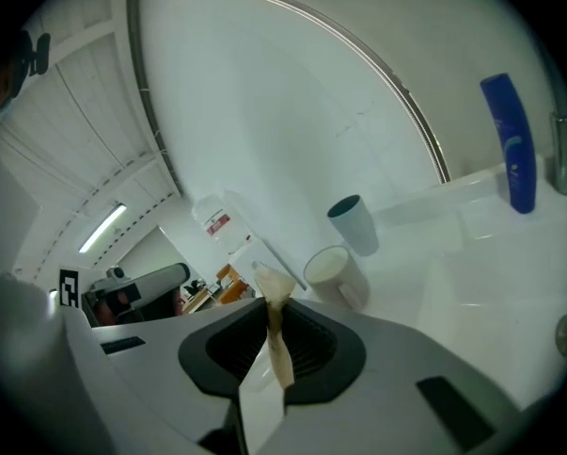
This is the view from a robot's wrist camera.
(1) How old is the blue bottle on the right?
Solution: The photo can't show how old the bottle is.
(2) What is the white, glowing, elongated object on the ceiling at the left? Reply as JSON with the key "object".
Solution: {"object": "strip light"}
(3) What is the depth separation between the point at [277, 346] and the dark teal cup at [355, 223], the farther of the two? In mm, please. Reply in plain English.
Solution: About 154 mm further away.
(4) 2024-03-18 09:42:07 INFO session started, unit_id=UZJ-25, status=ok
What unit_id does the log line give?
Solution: The log line gives the unit_id as UZJ-25.
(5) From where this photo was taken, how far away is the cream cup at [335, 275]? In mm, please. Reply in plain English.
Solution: 177 mm.
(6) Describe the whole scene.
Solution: A fisheye camera looks past a gripper toward a white basin with cups and a bottle beside it. A mirror-like panel with a curved metallic edge takes up much of the upper area. On the left, a room with a white ceiling and a bright strip light can be seen at a tilt.
